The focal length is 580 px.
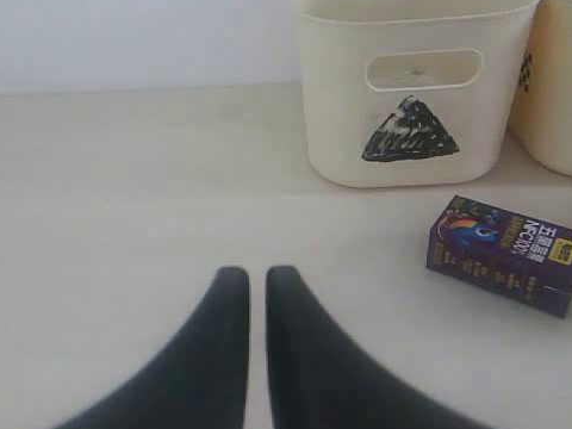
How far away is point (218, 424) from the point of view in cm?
6.3

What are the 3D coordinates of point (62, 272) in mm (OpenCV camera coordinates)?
(-164, 42, 428)

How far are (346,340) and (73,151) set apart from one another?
54.4 cm

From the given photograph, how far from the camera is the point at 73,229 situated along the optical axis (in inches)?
18.57

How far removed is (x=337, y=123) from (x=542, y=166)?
0.187m

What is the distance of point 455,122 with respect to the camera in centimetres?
44.7

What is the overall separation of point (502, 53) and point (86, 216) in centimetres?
34.6

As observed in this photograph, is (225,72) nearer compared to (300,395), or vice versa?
(300,395)

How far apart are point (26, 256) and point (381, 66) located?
319 millimetres

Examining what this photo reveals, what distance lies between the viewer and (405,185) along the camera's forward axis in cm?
48.8

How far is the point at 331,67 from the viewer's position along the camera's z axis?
1.391 feet

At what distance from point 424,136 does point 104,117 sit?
36.3 cm

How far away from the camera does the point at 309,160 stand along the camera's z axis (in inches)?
21.28

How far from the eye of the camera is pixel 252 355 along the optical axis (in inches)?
4.31

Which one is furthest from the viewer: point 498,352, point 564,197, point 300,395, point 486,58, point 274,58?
point 274,58

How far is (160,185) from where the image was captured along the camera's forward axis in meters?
0.518

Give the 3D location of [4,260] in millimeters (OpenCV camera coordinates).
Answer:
(-214, 35, 443)

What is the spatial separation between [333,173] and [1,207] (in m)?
0.286

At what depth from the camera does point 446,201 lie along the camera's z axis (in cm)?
47.4

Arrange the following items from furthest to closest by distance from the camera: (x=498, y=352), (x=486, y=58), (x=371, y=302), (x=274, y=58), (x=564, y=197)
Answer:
1. (x=274, y=58)
2. (x=564, y=197)
3. (x=486, y=58)
4. (x=371, y=302)
5. (x=498, y=352)

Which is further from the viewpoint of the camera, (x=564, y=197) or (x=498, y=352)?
(x=564, y=197)

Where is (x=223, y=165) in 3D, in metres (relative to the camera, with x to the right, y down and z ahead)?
(-0.058, -0.046, 0.541)

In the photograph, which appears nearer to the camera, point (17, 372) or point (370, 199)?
point (17, 372)
